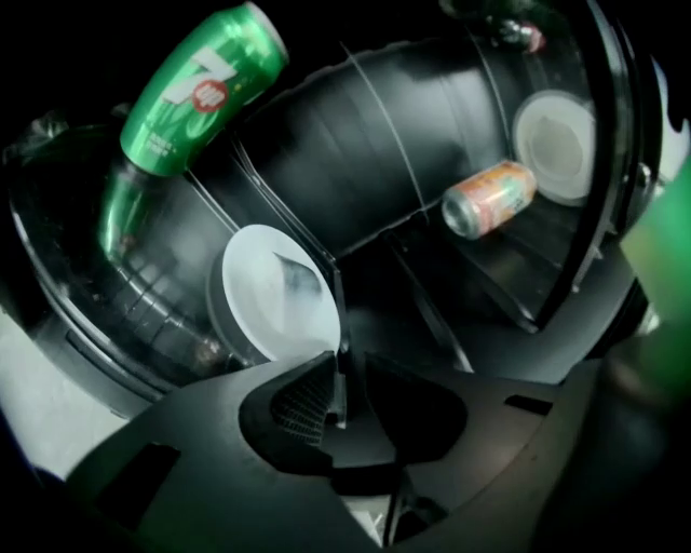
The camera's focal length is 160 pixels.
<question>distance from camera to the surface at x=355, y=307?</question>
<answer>227 mm</answer>
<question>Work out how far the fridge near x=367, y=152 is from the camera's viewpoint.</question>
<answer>211 mm</answer>
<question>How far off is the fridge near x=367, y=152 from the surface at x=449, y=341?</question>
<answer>266 mm</answer>
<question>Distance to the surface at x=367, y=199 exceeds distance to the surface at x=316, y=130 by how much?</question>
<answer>75 mm</answer>
